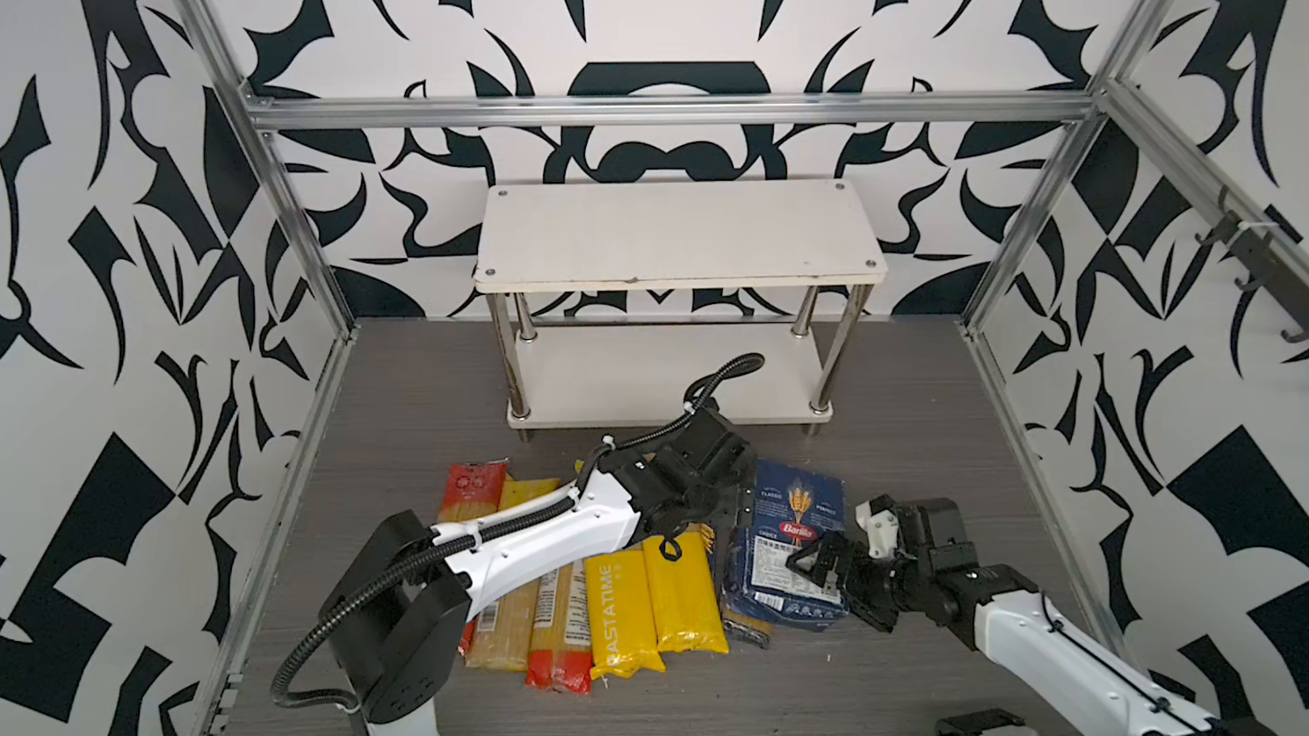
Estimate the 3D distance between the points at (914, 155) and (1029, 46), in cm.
19.2
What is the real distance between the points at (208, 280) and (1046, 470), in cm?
128.6
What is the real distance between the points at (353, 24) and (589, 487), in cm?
71.7
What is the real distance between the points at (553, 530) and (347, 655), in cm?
16.7
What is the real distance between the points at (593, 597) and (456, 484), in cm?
27.7
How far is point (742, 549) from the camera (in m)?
0.849
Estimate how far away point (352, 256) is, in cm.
116.7
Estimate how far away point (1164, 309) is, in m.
0.840
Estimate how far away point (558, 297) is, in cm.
124.2
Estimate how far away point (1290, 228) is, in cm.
68.3
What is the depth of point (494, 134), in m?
0.994
